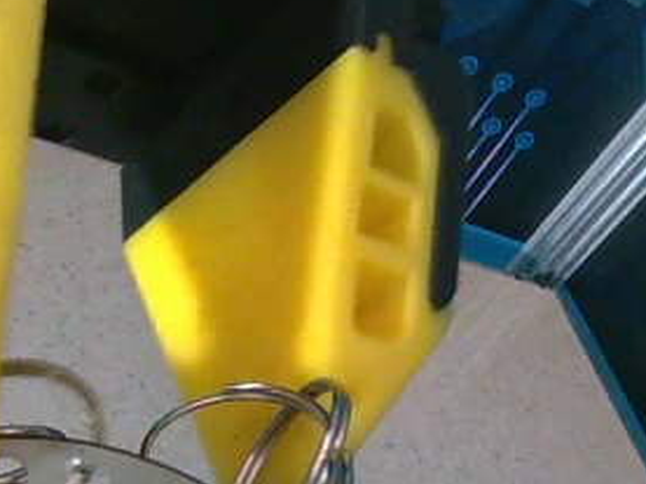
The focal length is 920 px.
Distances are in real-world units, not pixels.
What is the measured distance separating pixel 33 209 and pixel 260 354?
45.3 centimetres

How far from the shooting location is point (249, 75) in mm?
144

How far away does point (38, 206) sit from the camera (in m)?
0.547

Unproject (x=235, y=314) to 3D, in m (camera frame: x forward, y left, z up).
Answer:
(0.131, 0.012, -0.010)

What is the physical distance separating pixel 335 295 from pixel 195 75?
0.055 meters

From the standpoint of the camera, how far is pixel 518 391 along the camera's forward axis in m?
0.672

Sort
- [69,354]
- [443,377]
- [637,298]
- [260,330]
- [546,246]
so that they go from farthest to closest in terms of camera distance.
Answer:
1. [546,246]
2. [637,298]
3. [443,377]
4. [69,354]
5. [260,330]

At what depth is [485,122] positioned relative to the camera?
79.1 cm

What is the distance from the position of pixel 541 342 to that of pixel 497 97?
209 millimetres

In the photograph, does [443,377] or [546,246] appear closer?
[443,377]

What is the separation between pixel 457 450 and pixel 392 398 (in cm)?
48.1

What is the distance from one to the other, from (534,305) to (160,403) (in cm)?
41.0

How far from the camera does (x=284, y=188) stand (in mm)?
129

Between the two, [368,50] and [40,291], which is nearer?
[368,50]

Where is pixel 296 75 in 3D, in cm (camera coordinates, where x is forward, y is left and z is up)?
(13.4, 0.4, 2.4)

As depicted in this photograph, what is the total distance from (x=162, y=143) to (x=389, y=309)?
56mm

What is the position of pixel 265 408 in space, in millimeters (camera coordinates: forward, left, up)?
(119, 7, -22)

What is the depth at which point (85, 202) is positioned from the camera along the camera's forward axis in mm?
574

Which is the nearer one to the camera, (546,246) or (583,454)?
(583,454)

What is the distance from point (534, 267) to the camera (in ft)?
2.896

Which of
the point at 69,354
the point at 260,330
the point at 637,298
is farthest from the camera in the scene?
the point at 637,298

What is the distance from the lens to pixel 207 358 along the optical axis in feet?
0.436

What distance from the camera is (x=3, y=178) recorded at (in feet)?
0.290
